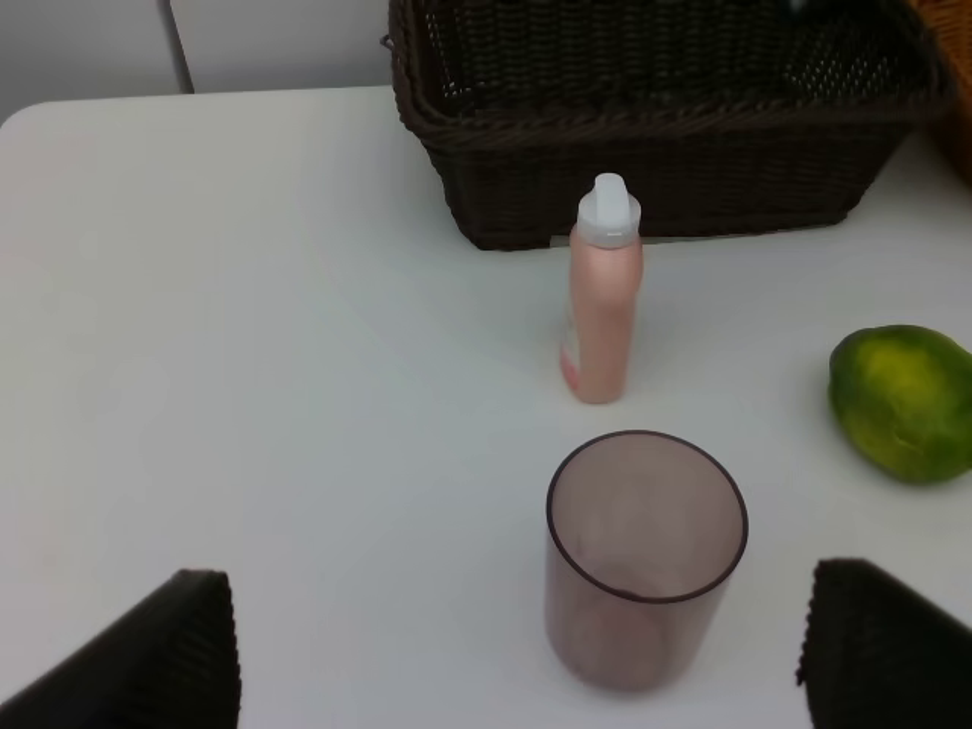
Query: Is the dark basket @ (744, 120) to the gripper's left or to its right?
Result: right
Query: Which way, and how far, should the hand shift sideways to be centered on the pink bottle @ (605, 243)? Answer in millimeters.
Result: right by 47
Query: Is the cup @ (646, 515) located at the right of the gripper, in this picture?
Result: yep
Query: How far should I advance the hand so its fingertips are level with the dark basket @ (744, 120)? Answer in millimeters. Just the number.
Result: 374
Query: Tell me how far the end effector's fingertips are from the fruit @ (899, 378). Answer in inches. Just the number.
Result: 13.4
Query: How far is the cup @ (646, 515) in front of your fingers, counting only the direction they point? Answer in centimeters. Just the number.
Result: 21.5
